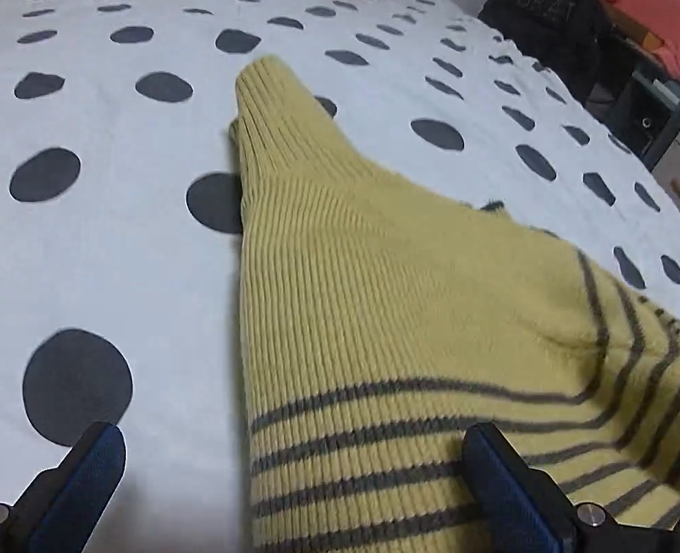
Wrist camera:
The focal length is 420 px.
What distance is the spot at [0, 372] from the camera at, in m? 0.158 metres
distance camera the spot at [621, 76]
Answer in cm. 132.0 centimetres
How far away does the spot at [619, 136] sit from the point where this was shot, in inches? 55.3 inches
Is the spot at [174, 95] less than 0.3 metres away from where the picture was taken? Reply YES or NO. NO
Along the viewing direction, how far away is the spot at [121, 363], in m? 0.185 metres
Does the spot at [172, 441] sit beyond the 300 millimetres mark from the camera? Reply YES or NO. NO
